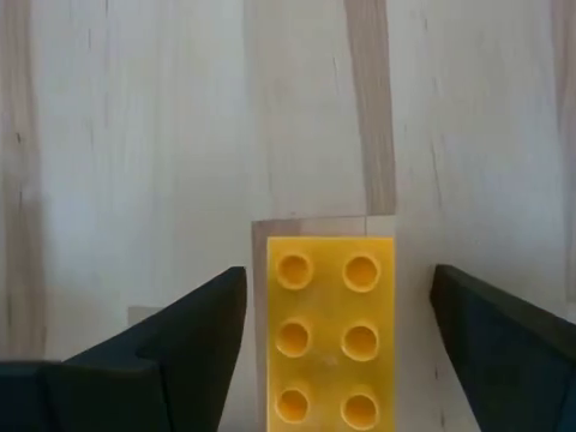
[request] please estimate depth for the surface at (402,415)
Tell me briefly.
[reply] About 99 mm.
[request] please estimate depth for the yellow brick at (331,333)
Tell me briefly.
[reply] About 81 mm.
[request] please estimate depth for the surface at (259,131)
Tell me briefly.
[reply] About 106 mm.
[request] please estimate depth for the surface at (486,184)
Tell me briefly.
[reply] About 93 mm.
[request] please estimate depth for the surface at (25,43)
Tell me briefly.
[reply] About 121 mm.
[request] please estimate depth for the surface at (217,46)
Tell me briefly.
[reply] About 108 mm.
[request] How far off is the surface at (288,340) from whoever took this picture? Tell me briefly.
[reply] It's roughly 82 mm from the lens.
